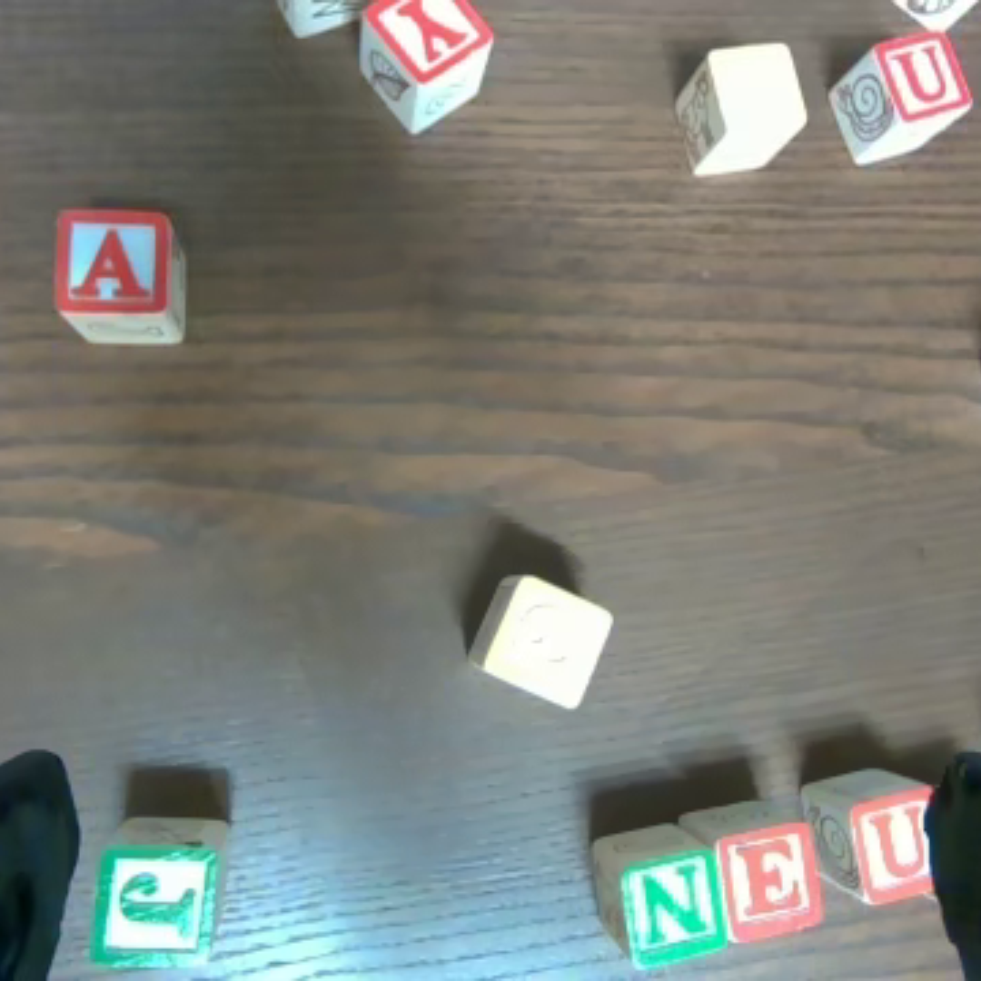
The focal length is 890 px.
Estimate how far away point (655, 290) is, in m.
0.307
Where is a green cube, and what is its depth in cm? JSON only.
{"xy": [156, 900], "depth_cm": 23.0}
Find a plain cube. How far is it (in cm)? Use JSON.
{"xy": [543, 641], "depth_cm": 25.6}
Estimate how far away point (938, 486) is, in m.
0.318
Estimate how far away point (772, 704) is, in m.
0.297
